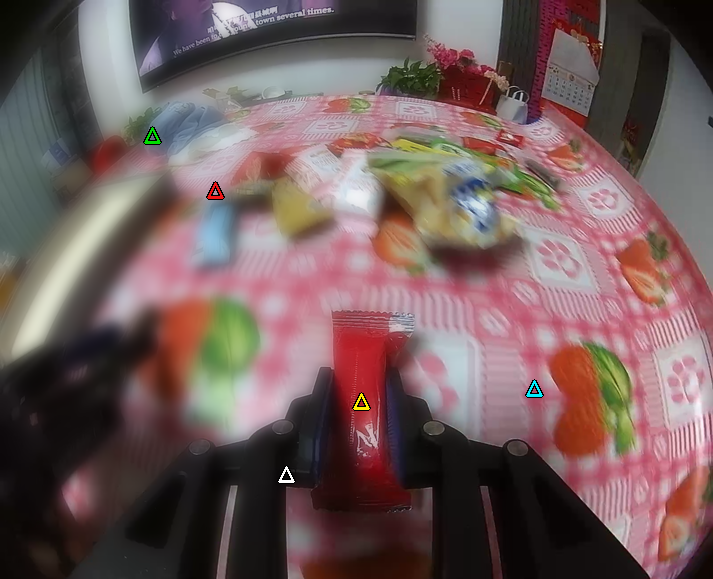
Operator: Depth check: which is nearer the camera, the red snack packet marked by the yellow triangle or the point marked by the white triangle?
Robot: point marked by the white triangle
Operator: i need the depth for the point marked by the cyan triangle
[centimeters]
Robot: 12.7
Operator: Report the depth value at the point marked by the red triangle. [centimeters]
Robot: 25.2
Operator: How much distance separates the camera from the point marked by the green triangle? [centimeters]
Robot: 28.3
